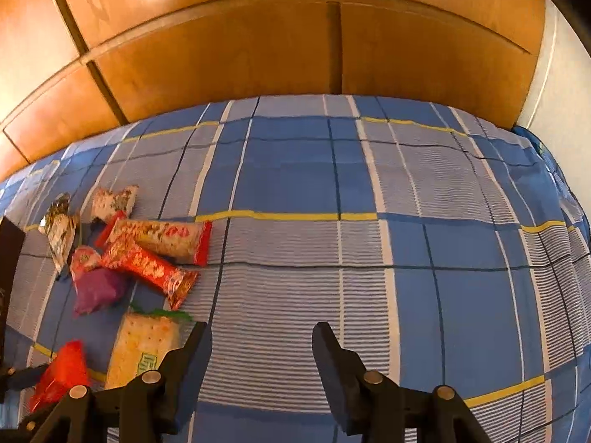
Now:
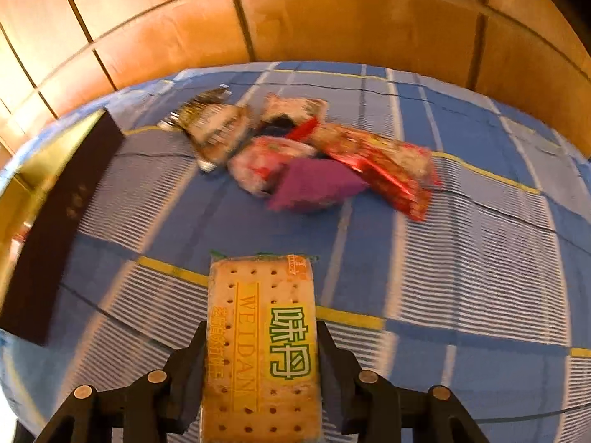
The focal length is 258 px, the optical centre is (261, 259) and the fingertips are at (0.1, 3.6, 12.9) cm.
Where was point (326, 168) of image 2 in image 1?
[96, 280]
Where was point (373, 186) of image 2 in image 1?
[139, 281]
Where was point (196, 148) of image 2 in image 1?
[53, 255]
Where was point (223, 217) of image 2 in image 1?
[68, 314]
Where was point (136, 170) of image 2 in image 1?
[29, 271]
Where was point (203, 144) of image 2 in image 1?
[55, 253]
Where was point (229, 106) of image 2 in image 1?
[64, 218]
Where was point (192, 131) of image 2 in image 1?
[49, 241]
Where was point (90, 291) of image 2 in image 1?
[16, 366]
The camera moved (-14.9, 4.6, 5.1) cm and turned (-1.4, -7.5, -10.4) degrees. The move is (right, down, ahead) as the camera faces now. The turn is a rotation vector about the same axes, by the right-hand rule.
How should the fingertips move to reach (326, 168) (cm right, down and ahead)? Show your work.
In image 1: (96, 280)
Lens distortion: too large to triangulate
Depth ≈ 14.1 cm
Right of the camera ≈ 3.8 cm
Down from the camera ≈ -5.4 cm
Offset = (right, down, depth) − fingertips = (3.8, -5.4, 14.1) − (0.1, 3.6, 12.9) = (3.7, -9.0, 1.2) cm
Between the fingers? no
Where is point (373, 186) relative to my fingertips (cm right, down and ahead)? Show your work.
In image 1: (139, 281)
Lens distortion: too large to triangulate
Depth ≈ 15.5 cm
Right of the camera ≈ 7.4 cm
Down from the camera ≈ -4.8 cm
Offset = (right, down, depth) − fingertips = (7.4, -4.8, 15.5) − (0.1, 3.6, 12.9) = (7.3, -8.4, 2.6) cm
Between the fingers? no
